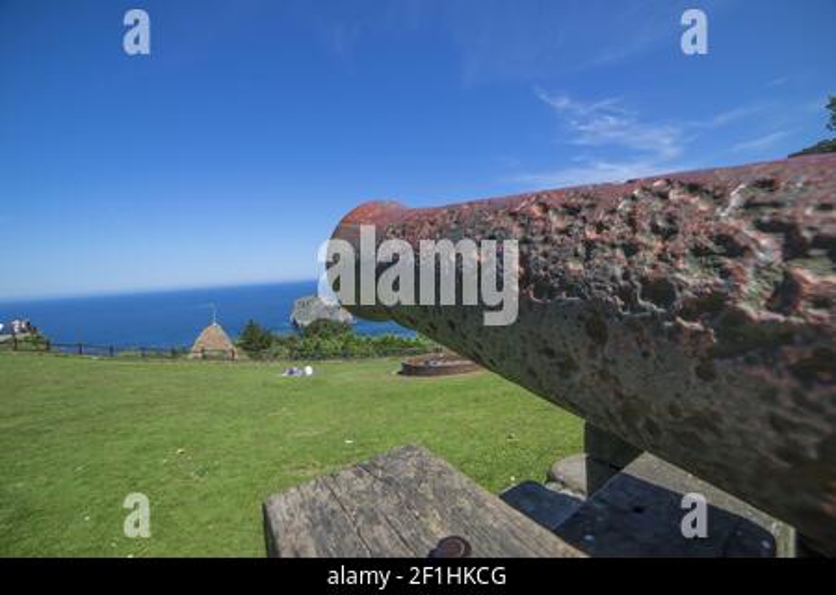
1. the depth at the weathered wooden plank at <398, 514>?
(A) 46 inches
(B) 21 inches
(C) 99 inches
(B)
